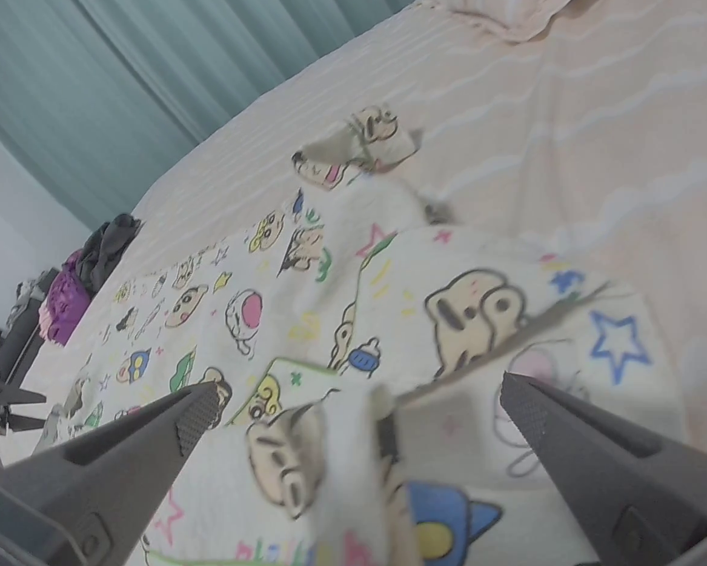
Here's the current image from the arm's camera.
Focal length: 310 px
The estimated depth of pixel x=393, y=342 from the camera is 5.3 inches.
Taking depth into account, pixel x=137, y=60 and pixel x=470, y=64 are 72.5 inches apart.
Pixel x=470, y=64 sits 11.1 inches from the camera.
A string stretched from pixel x=550, y=220 to pixel x=393, y=342 would measure 3.8 inches.
The camera sees pixel x=165, y=290 at a depth of 14.7 inches.
The estimated depth of pixel x=362, y=249 from the camera is 6.7 inches.
Pixel x=80, y=343 sits 19.9 inches from the camera.
